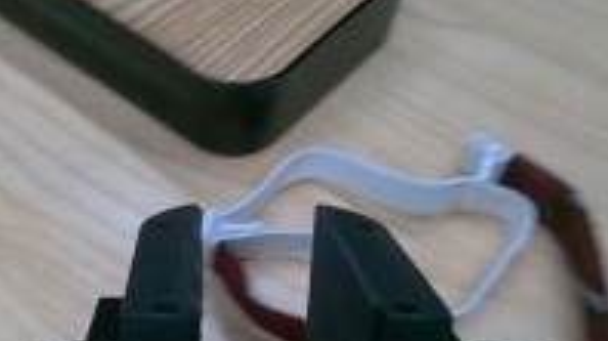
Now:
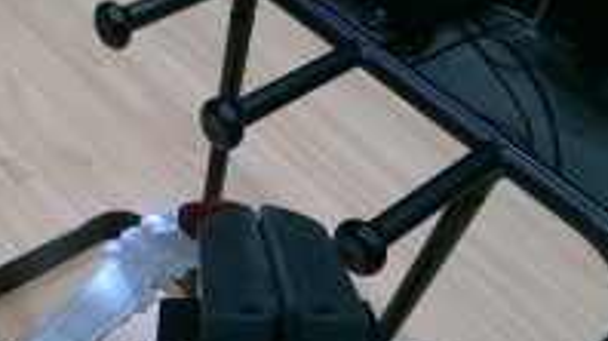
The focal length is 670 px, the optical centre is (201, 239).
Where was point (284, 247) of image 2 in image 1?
on the gripper
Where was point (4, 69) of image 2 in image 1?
out of view
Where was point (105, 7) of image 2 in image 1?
out of view
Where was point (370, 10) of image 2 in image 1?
out of view
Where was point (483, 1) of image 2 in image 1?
out of view
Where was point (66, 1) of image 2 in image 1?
out of view
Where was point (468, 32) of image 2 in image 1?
out of view
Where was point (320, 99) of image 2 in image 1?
out of view
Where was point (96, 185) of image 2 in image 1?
out of view
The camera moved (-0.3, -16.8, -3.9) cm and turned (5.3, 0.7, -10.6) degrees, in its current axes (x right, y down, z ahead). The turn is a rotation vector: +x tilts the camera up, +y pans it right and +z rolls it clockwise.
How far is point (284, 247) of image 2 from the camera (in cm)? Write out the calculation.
In image 1: it moves with the camera, so can't triangulate
Depth ≈ 9.8 cm
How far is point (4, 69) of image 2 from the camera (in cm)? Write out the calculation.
In image 1: out of view, so can't triangulate
Depth ≈ 44.1 cm
